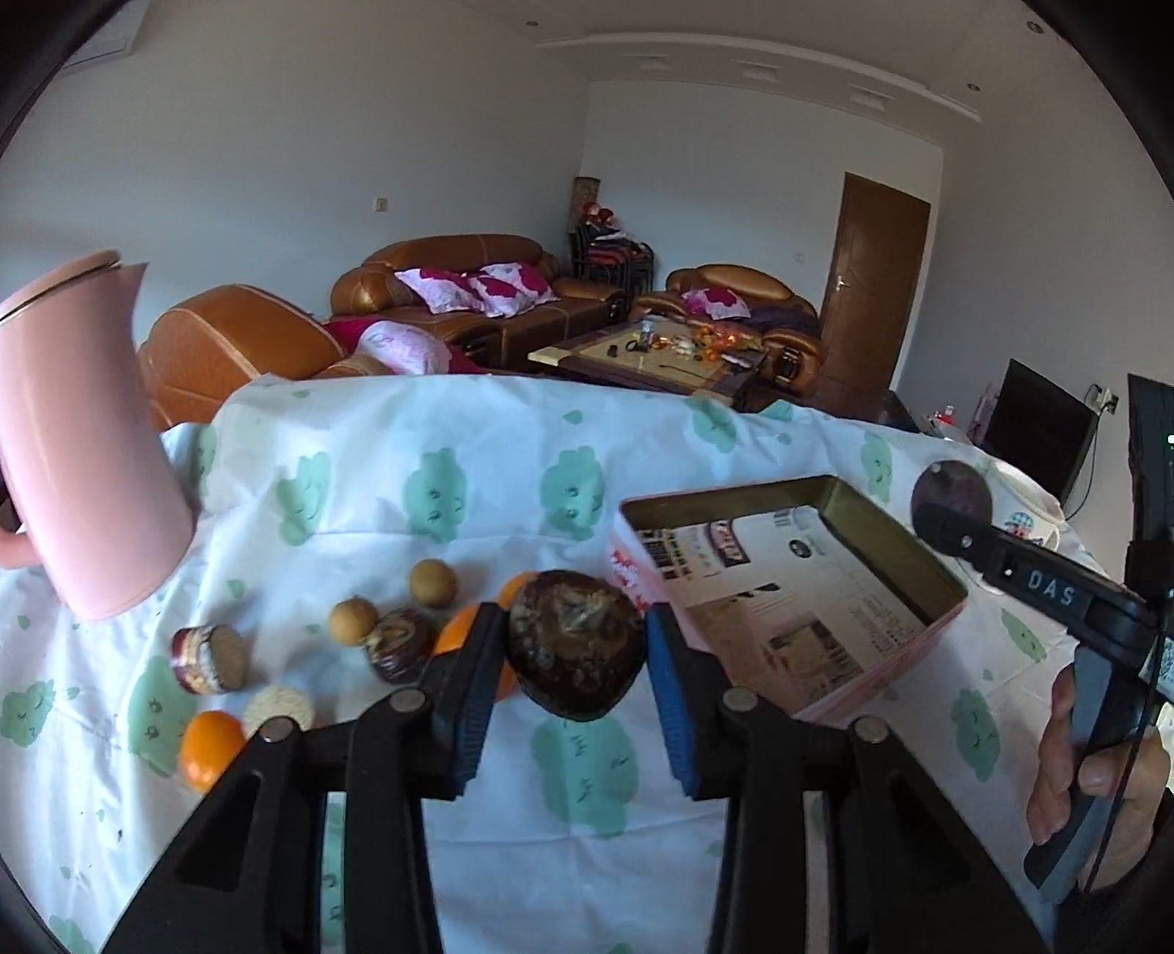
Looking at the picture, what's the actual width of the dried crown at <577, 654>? Around 3.5 cm.
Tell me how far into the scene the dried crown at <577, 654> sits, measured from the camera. Around 10.1 cm.
